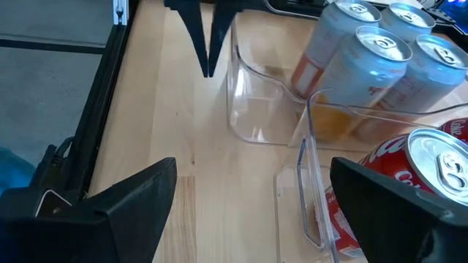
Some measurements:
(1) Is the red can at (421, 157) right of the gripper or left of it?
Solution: right
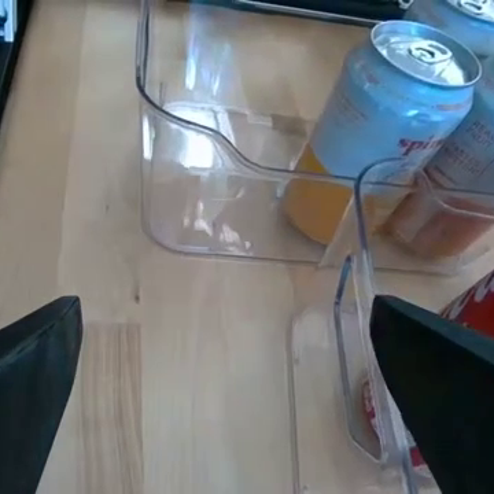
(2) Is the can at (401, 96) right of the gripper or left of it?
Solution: right
